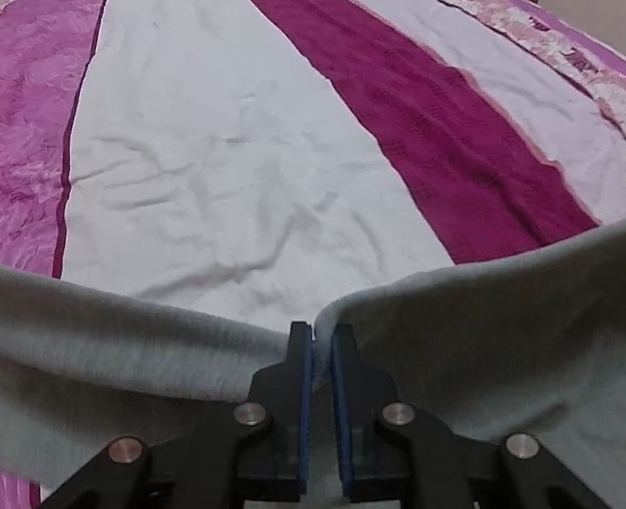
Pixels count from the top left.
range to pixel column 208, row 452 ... 6.5 centimeters.
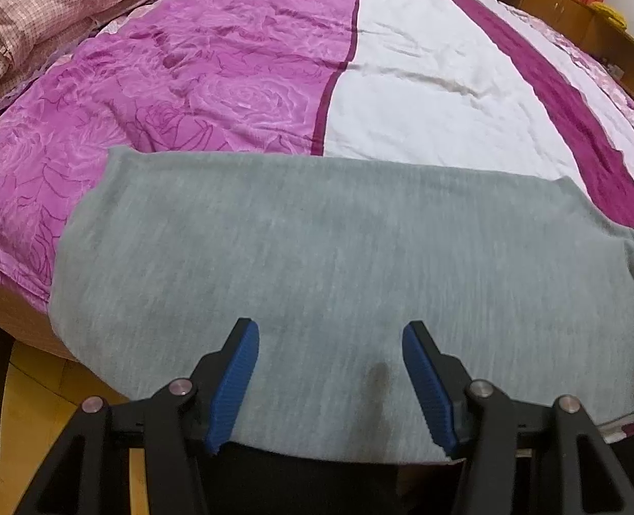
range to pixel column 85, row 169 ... 18.1 centimeters.
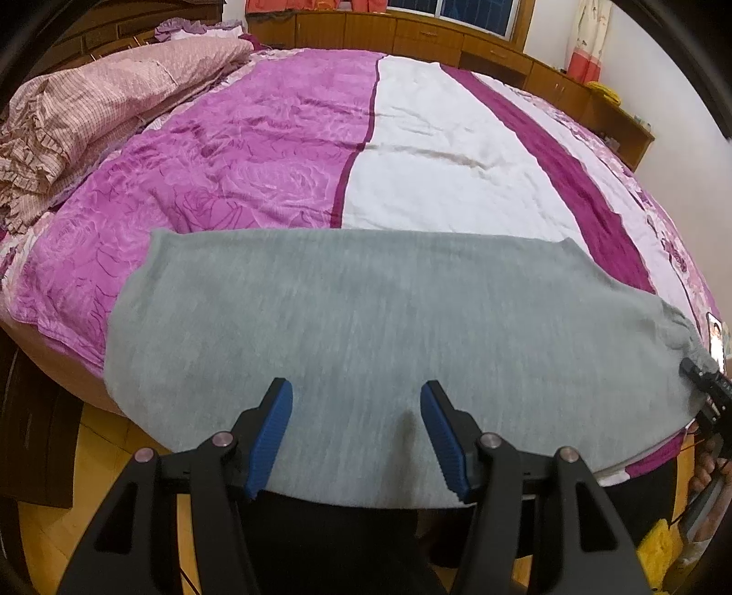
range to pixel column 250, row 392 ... 13.1 centimeters.
